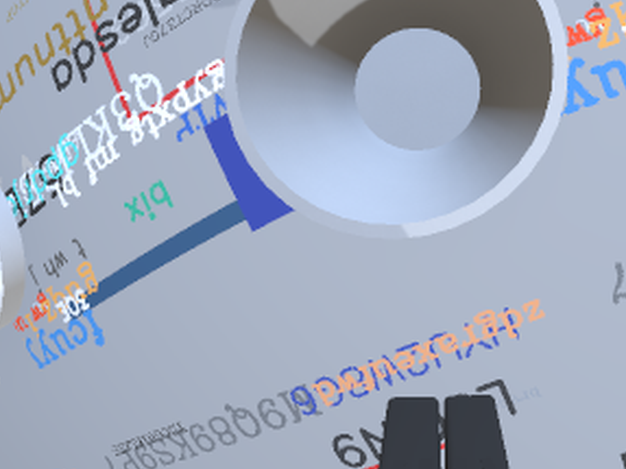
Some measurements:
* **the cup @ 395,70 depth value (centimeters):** 17
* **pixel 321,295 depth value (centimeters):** 20
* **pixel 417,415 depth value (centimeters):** 8
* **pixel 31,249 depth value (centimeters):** 23
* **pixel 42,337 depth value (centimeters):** 25
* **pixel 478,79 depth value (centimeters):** 16
